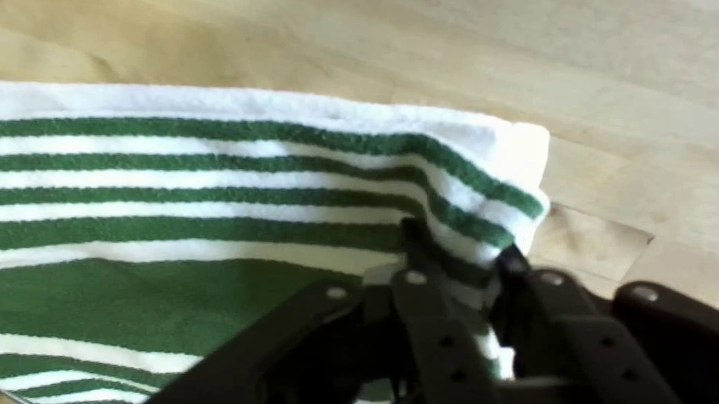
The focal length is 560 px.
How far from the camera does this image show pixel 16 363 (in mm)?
224

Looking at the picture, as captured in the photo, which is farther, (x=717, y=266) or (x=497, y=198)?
(x=717, y=266)

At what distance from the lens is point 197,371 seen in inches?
3.76

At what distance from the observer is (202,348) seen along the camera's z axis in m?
0.213

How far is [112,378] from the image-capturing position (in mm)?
230

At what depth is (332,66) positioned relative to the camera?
0.175 metres

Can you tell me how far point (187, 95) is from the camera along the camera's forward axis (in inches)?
6.71

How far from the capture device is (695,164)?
17.4cm

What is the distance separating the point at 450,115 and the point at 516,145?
2.0 cm

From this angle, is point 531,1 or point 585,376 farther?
point 531,1

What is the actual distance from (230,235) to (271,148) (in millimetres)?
38

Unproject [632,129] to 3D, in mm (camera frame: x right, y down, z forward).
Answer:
(83, -22, 171)

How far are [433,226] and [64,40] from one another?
13.8 centimetres

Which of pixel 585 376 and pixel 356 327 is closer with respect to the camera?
pixel 585 376

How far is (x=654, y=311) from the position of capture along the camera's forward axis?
0.381 ft

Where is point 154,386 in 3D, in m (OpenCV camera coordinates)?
(-0.086, 0.077, 0.231)
